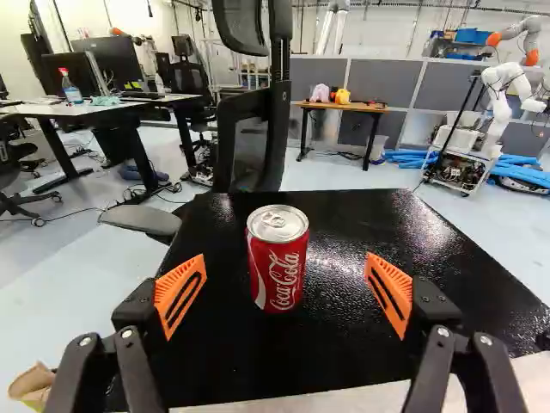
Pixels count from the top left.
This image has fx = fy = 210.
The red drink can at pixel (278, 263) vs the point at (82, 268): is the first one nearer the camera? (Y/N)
Y

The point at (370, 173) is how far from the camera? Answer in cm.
257.6 centimeters or so.

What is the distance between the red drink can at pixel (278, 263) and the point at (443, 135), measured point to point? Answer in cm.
Roughly 260.7 centimeters in a straight line.

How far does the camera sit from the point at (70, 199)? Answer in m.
Estimated at 1.902 meters.

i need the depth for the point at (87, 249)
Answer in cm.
137.0 centimeters.

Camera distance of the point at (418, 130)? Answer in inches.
I'd say 106.6 inches.

